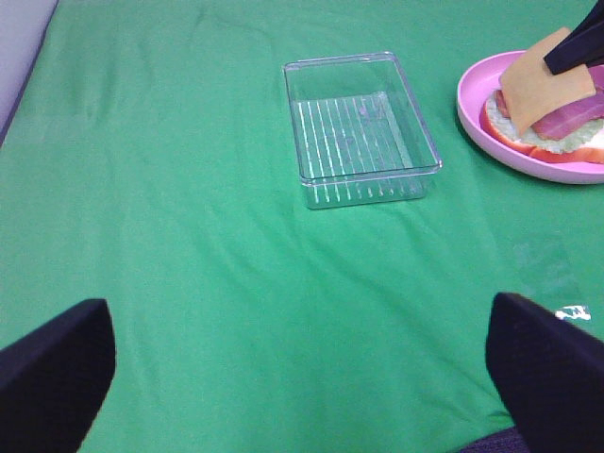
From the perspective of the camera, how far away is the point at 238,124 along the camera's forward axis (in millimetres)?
548

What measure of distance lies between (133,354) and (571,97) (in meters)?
0.44

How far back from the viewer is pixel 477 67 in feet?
1.82

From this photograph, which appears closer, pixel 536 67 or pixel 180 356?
pixel 180 356

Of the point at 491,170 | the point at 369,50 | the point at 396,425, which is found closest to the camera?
the point at 396,425

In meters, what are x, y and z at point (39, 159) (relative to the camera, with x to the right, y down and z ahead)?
(-0.287, -0.051, 0.517)

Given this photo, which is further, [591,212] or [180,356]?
[591,212]

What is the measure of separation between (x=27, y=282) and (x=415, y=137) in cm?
39.2

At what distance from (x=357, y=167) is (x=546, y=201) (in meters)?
0.19

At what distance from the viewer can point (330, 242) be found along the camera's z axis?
0.44 metres

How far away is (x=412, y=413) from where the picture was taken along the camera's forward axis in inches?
13.36

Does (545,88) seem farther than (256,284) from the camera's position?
Yes

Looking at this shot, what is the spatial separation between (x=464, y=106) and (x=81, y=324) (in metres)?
0.51

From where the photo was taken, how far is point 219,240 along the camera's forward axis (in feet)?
1.45

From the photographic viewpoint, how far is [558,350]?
0.09m

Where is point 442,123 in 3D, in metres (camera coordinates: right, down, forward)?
(0.163, -0.095, 0.539)

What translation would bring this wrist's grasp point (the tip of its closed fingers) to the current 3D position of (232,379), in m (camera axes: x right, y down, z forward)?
(-0.052, 0.101, 0.237)

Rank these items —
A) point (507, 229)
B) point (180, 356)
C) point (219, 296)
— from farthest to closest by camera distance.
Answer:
1. point (507, 229)
2. point (219, 296)
3. point (180, 356)

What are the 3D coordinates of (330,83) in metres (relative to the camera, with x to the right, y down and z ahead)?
(0.037, -0.148, 0.565)

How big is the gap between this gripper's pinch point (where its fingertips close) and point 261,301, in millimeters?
285

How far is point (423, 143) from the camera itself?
0.46 metres

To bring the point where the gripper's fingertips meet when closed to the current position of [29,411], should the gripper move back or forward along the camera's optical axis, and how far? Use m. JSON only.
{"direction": "back", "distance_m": 0.035}

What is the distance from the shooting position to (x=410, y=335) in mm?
377

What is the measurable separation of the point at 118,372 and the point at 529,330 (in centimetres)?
34.0

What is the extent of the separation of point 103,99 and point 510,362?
58.0 cm

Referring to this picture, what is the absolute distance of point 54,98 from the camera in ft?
1.92

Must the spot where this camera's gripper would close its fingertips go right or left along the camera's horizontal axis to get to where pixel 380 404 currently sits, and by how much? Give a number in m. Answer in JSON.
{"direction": "right", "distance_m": 0.059}
